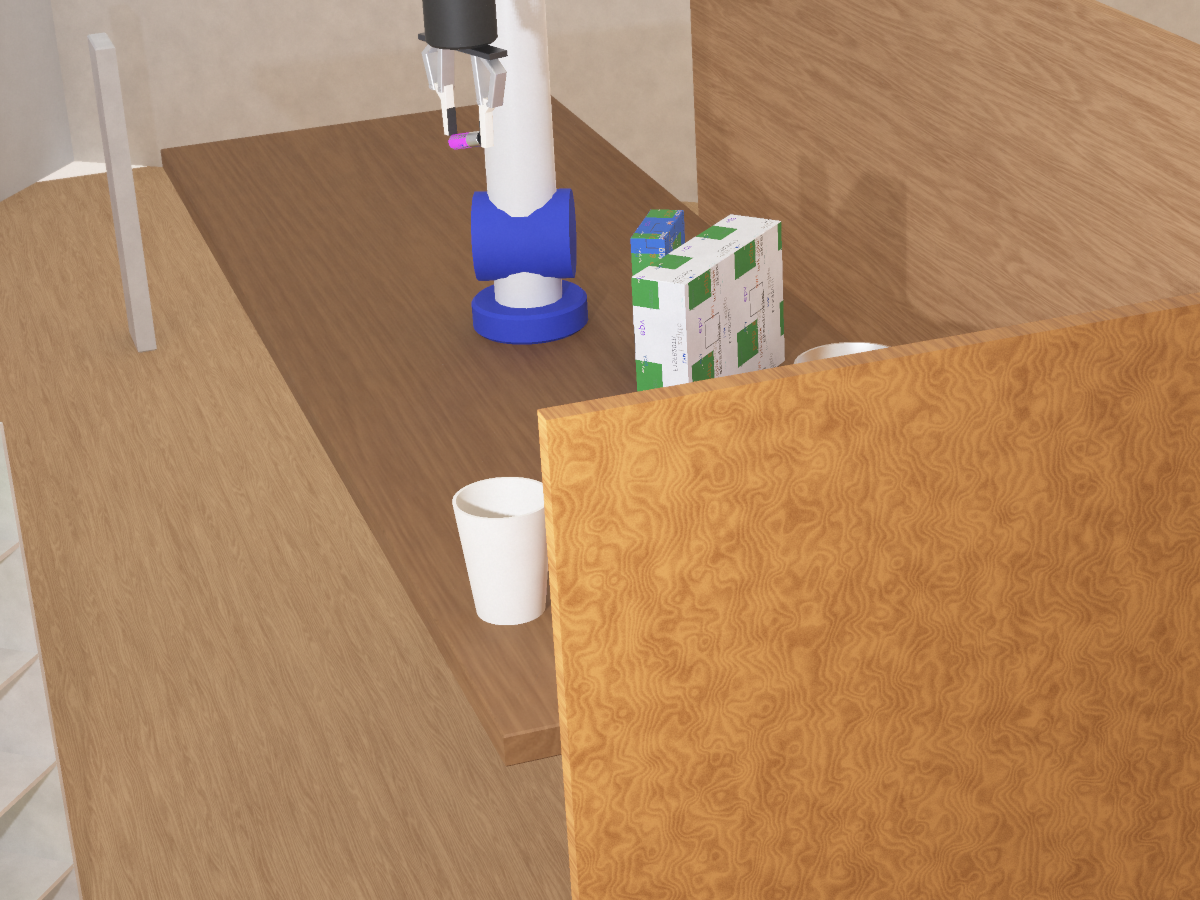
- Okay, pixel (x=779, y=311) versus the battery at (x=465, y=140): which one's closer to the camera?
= battery at (x=465, y=140)
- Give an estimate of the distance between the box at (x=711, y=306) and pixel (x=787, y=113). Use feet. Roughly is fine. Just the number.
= 3
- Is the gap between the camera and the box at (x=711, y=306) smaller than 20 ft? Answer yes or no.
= yes
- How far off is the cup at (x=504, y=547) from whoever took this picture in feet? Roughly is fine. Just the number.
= 7
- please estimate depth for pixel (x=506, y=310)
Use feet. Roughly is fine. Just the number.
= 9
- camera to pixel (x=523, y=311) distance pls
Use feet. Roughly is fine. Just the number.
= 9
